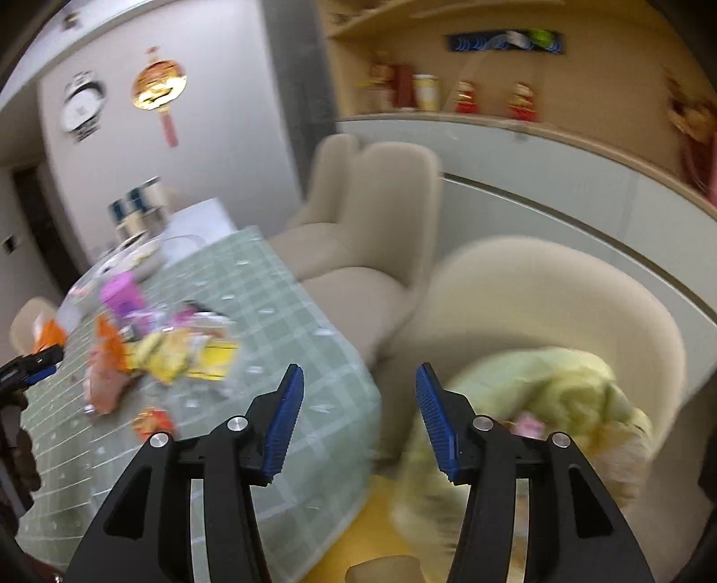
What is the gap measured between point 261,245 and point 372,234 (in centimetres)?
43.1

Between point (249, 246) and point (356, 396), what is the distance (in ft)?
1.457

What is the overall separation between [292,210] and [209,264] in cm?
175.8

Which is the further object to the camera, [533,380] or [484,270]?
[484,270]

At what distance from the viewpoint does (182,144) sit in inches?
55.47

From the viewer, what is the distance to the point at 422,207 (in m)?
0.692

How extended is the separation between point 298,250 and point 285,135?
48.77 inches

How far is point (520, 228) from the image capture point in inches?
26.00

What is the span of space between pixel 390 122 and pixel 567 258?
90.9 centimetres

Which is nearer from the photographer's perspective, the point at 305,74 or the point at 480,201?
the point at 480,201

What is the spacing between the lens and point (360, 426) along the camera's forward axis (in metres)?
0.271

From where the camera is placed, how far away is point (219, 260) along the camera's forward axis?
556 millimetres

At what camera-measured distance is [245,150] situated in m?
1.696

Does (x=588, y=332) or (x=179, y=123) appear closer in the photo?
(x=588, y=332)

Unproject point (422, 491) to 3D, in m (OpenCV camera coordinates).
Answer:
(0.052, 0.155, 0.184)

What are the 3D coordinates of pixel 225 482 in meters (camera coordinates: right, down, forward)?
(-0.033, 0.044, 0.051)

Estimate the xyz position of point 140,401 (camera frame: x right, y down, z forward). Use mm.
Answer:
(-318, 144, 288)

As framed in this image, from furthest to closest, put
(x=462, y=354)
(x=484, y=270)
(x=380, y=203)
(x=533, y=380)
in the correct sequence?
(x=380, y=203) > (x=462, y=354) > (x=484, y=270) > (x=533, y=380)

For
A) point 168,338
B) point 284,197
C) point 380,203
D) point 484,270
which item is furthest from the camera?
point 284,197

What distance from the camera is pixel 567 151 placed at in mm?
428

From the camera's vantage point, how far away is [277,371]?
0.311m

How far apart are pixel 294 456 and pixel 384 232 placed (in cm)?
73.6

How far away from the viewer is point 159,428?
0.240m
